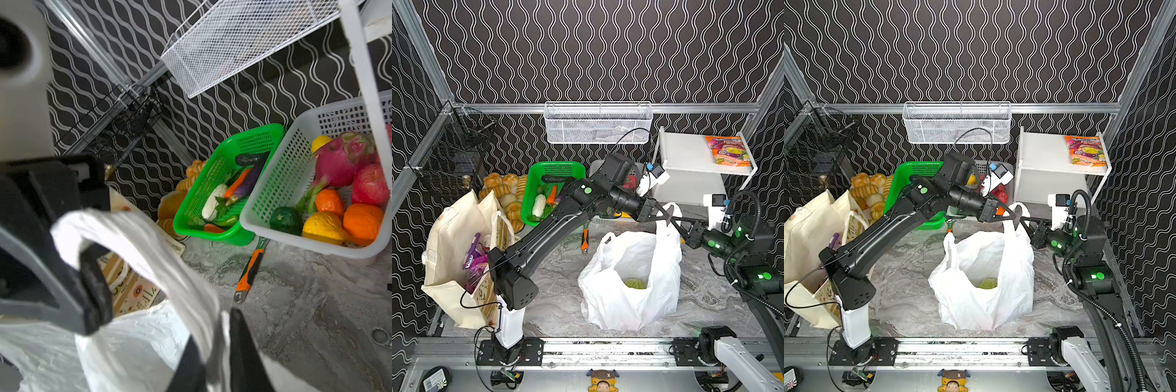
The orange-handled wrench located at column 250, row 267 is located 0.419 meters from the end effector's fingertips.
